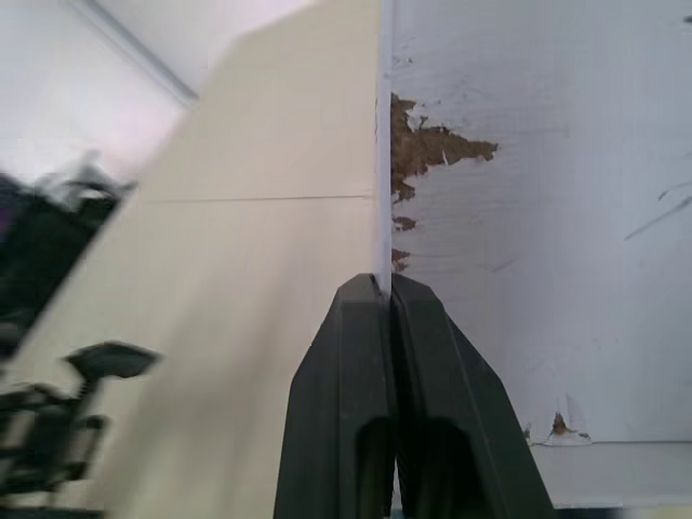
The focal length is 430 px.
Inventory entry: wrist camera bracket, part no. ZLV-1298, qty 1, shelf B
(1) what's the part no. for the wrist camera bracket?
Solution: The part number is ZLV-1298.
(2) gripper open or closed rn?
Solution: The gripper looks closed, with its finger tips together at the pale edge.
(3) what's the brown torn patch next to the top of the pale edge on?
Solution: It's on the scuffed white surface on the right.
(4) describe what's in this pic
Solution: Two black gripper fingers meet at the edge between a plain cream surface and a scuffed white one with torn brown patches, with blurry dark objects off to the left.
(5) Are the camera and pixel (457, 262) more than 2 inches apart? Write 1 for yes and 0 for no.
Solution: 1
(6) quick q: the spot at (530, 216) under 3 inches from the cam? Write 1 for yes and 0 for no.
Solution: 0
